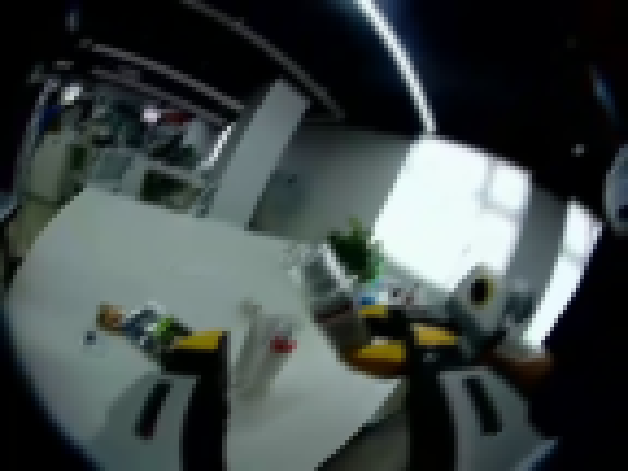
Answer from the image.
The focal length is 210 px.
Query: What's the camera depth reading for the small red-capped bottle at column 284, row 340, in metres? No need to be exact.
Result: The z-distance from the camera to the small red-capped bottle at column 284, row 340 is 0.3 m.
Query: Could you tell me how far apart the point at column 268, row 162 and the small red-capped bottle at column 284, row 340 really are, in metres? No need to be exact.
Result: From the point at column 268, row 162 to the small red-capped bottle at column 284, row 340 it is 3.1 m.
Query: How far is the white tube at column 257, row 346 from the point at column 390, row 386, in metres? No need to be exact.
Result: A string stretched from the white tube at column 257, row 346 to the point at column 390, row 386 would measure 0.4 m.
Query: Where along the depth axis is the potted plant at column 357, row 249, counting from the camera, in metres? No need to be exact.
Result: The potted plant at column 357, row 249 has a depth from the camera of 1.1 m.
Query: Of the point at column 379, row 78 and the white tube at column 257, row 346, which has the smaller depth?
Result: Between the point at column 379, row 78 and the white tube at column 257, row 346, the one closer to the camera is the white tube at column 257, row 346.
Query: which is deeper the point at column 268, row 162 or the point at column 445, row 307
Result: Of the point at column 268, row 162 and the point at column 445, row 307, the more distant from the viewpoint is the point at column 268, row 162.
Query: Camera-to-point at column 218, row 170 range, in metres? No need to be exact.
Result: Measured from the camera, the point at column 218, row 170 is 2.8 m away.
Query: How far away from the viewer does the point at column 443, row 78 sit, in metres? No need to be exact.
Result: The camera is separated from the point at column 443, row 78 by 1.4 m.
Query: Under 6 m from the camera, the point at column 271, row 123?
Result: yes
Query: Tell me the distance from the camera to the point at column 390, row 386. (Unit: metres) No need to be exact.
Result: Looking through the camera, the point at column 390, row 386 is about 0.4 m away.
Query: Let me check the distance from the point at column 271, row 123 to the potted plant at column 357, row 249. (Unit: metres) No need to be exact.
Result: The vector from the point at column 271, row 123 to the potted plant at column 357, row 249 has a length of 2.6 m.
